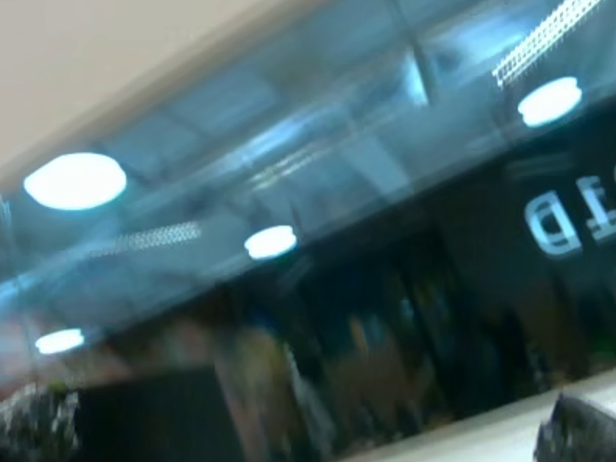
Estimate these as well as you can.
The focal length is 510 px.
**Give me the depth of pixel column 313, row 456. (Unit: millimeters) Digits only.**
1013

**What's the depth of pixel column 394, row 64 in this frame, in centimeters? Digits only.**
110.9

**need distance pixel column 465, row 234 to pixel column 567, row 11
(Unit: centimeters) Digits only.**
46.6

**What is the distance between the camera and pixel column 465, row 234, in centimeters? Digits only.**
97.4

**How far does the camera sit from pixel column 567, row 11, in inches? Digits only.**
37.6

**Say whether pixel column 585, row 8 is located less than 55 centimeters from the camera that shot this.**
no

